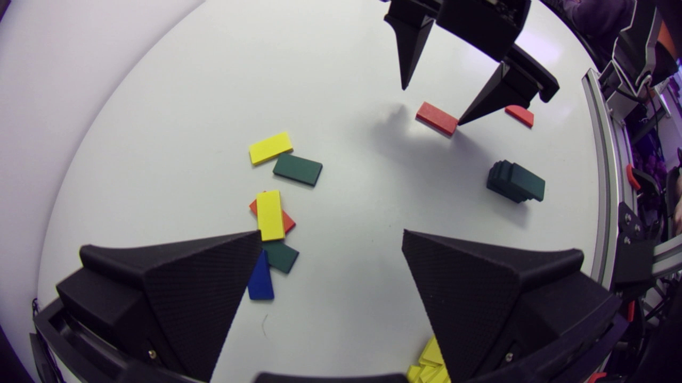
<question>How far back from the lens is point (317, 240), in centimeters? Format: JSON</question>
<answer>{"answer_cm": 19.4}</answer>
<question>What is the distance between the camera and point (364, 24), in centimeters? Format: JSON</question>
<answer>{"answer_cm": 30.4}</answer>
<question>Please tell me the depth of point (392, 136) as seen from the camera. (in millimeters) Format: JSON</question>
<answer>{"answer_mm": 224}</answer>
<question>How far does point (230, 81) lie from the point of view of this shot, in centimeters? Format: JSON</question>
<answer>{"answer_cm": 28.4}</answer>
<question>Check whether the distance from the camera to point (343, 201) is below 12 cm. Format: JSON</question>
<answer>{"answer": false}</answer>
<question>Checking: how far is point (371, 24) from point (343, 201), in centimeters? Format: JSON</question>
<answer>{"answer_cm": 26.6}</answer>
